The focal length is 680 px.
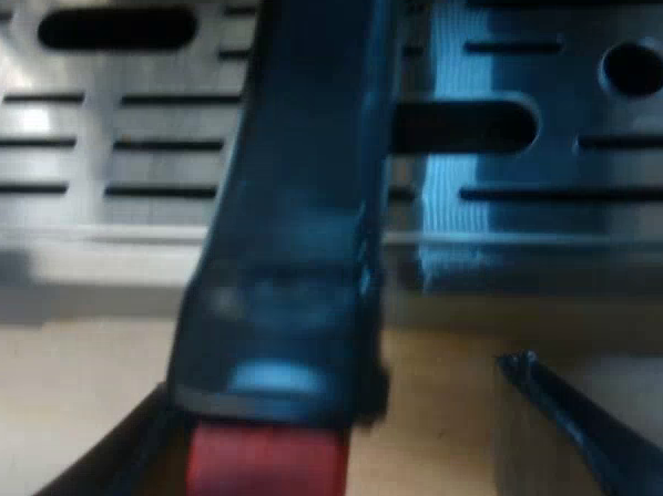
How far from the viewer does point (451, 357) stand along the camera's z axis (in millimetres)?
240

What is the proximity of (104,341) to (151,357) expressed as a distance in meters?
0.020

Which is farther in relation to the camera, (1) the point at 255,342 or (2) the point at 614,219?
(2) the point at 614,219

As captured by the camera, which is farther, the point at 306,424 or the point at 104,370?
the point at 104,370

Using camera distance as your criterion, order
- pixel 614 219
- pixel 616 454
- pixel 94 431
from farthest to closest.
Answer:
pixel 94 431, pixel 614 219, pixel 616 454

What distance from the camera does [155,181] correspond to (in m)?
0.213

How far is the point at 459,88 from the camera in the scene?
20.9 centimetres

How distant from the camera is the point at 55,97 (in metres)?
0.227

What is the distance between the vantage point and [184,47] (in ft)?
0.755

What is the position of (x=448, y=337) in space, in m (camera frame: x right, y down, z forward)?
(0.042, 0.032, 0.243)

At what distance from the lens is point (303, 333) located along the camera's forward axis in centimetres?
8.7

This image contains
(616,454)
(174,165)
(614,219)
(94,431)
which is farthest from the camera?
(94,431)

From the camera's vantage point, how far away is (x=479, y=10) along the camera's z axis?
0.215 metres

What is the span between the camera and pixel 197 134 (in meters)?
0.216

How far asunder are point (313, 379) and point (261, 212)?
25mm

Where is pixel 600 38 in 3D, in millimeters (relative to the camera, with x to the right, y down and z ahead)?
(81, -63, 207)

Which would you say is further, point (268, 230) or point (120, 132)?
point (120, 132)

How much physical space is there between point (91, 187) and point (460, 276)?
118 millimetres

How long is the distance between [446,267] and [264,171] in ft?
0.352

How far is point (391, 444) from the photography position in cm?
23.4

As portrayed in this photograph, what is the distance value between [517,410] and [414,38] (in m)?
0.143

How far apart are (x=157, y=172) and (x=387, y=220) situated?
7.4cm

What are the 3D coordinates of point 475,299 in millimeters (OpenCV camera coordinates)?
(42, 15, 199)
